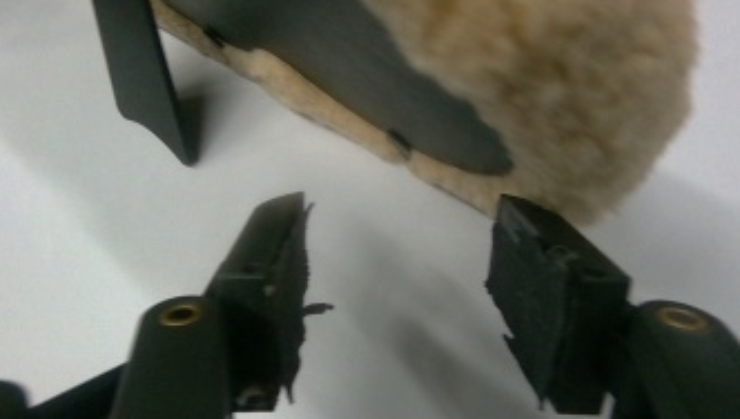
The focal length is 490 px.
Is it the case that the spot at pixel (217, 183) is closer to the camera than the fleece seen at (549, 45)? No
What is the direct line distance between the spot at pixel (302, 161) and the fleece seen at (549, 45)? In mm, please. 129 mm
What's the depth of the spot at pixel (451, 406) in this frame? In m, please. 0.128 m
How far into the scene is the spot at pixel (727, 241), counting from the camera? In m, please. 0.138 m
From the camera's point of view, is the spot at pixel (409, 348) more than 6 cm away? Yes
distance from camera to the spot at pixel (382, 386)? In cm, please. 13.3 cm
